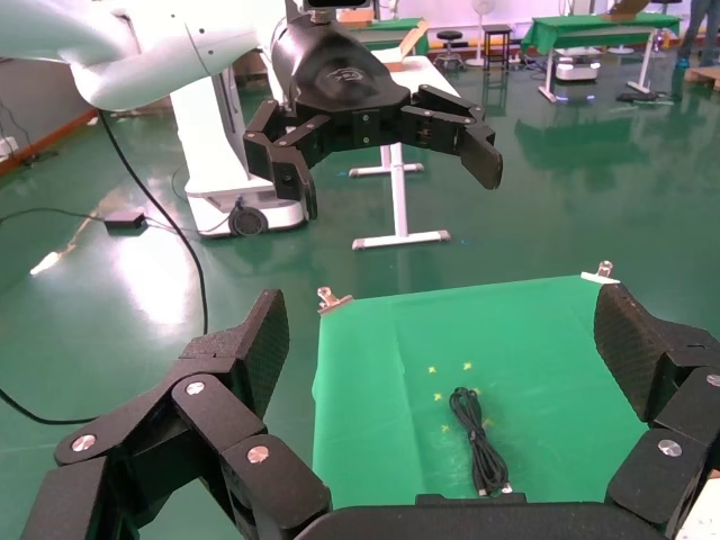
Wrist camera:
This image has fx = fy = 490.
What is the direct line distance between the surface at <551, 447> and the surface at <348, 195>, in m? About 1.16 meters.
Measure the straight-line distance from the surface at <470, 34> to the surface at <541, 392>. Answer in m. About 3.43 meters.
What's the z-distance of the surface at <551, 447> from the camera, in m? About 0.60 meters.
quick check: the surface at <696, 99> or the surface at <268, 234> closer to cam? The surface at <268, 234>.
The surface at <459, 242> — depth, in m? About 1.31 meters.
